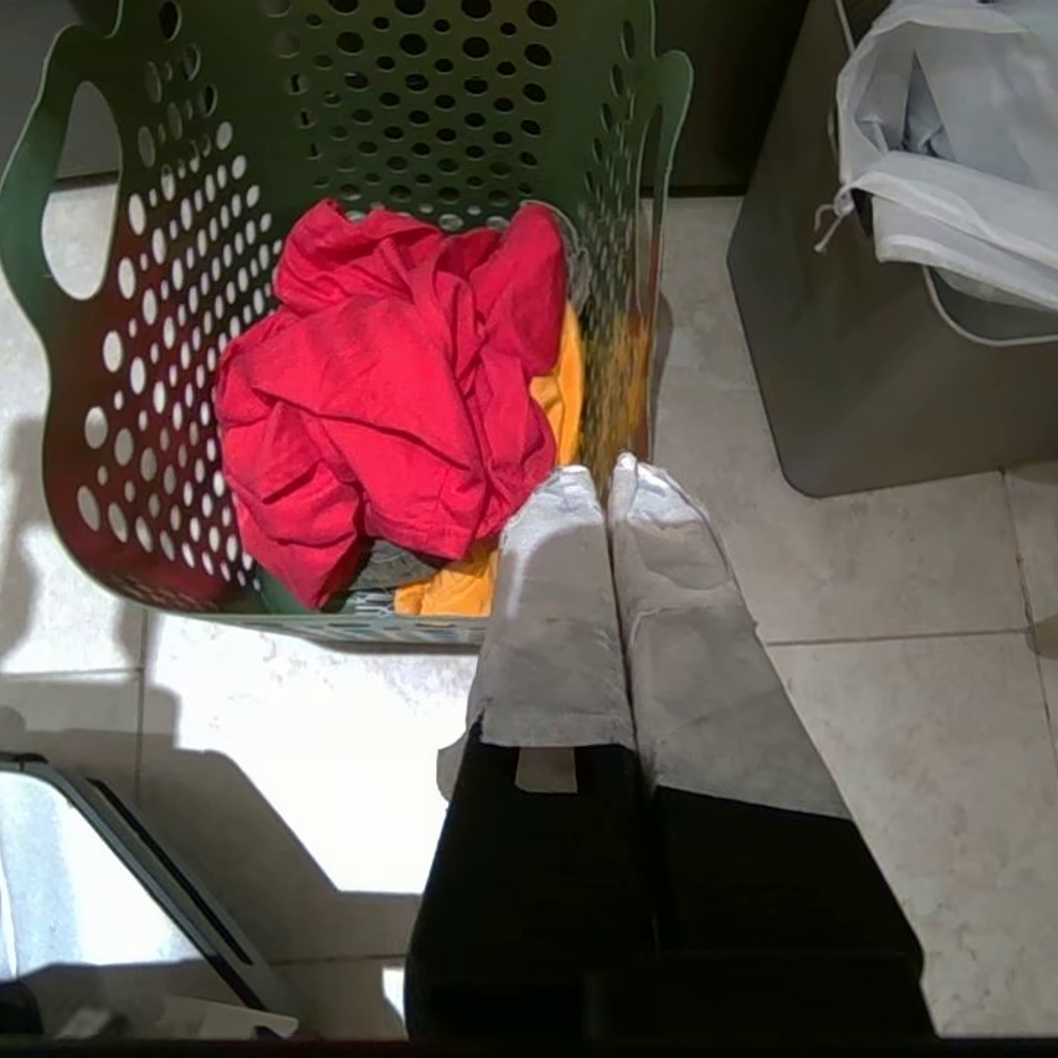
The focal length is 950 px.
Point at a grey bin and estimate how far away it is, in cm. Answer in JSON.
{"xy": [929, 384], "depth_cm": 51.9}
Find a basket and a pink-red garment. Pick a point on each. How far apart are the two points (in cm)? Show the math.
Basket: at (434, 108), depth ≈ 63.5 cm
Pink-red garment: at (387, 438), depth ≈ 53.4 cm
Offset in the image plane ≈ 23.2 cm
Depth offset = 63.5 - 53.4 = 10.1 cm
Total distance = √(offset in the image plane² + depth offset²) = √(23.2² + 10.1²) = 25.3 cm
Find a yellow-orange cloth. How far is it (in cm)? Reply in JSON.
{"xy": [440, 592], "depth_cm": 66.0}
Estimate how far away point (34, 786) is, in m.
0.430
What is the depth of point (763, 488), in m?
0.746
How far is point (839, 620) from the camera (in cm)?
72.1
